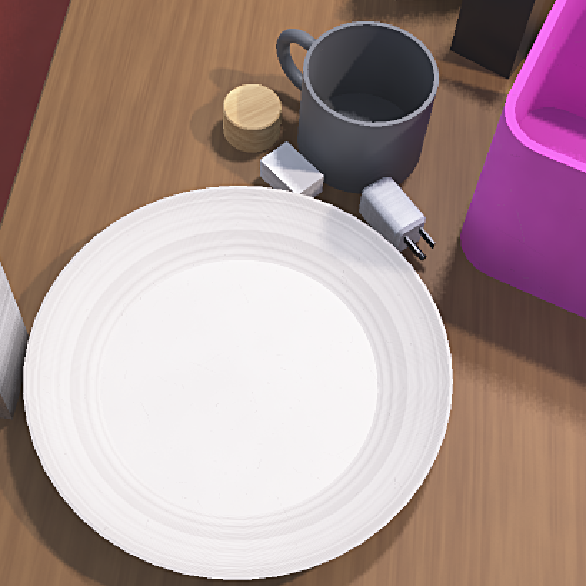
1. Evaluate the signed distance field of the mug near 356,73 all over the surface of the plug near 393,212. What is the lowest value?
about 0.5 centimeters
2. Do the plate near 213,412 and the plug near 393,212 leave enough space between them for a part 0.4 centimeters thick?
yes
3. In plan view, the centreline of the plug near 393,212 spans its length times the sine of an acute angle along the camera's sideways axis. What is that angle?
about 39 deg
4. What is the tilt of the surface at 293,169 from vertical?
about 90 deg
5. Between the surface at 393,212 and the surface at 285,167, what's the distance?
about 8.4 centimeters
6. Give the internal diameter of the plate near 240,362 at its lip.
about 25.6 centimeters
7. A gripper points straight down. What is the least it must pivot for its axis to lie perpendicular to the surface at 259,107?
about 0 deg
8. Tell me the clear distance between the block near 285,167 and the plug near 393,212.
about 3.0 centimeters
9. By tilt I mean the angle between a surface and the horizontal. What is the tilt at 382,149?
about 90 deg
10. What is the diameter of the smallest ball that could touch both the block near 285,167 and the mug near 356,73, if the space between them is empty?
about 0.5 centimeters
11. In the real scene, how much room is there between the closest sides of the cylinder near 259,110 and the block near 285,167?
about 1.4 centimeters
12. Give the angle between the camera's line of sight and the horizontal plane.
about 61 deg
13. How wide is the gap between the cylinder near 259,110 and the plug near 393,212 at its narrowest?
about 8.1 centimeters
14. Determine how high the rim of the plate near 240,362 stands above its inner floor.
about 2.5 centimeters
